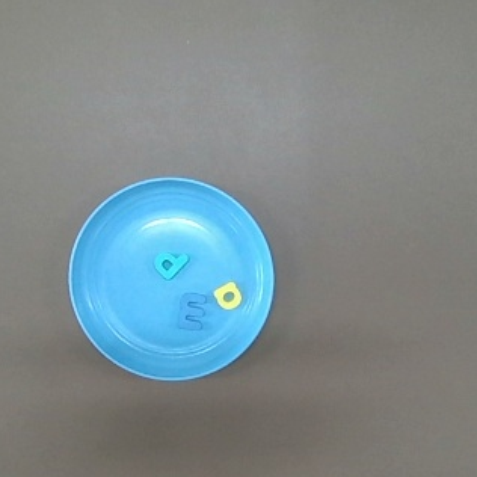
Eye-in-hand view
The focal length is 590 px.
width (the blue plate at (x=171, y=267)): 7.8 inches.
